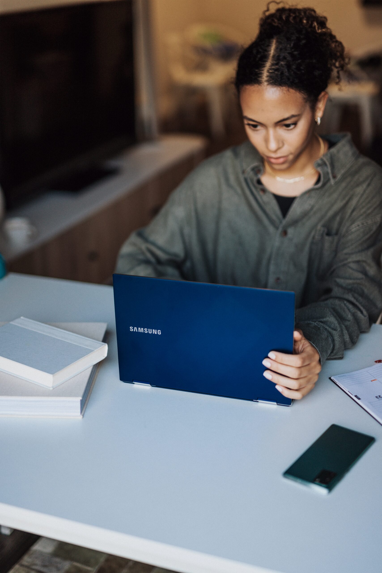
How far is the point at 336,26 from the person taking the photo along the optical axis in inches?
284

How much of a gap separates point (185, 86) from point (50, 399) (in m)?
5.53

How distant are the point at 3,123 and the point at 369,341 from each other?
71.0 inches

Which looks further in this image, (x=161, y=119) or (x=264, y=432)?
(x=161, y=119)

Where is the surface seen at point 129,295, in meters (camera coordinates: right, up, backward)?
(-0.10, -0.02, -1.00)

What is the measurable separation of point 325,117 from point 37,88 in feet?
12.3

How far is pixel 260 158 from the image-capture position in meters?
1.55

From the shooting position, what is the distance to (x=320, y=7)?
550 cm

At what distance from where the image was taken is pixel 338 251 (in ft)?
4.68

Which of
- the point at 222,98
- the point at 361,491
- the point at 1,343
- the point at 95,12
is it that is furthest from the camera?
the point at 222,98

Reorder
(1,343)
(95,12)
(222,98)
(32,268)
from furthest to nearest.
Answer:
1. (222,98)
2. (95,12)
3. (32,268)
4. (1,343)

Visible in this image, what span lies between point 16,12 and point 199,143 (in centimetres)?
161

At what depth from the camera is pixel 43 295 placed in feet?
4.69

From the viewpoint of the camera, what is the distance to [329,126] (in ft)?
18.9

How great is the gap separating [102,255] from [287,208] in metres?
1.55

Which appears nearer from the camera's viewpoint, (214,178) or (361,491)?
(361,491)

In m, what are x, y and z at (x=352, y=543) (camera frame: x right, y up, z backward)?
(0.21, -0.33, -0.76)

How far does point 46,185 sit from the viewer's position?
2.75 metres

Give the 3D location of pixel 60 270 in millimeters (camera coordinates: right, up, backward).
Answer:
(-568, 71, -2572)

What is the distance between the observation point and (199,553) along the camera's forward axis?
0.75 m

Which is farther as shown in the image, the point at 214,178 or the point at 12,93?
the point at 12,93

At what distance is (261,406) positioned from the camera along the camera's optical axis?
103 cm

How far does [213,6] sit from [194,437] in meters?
7.59
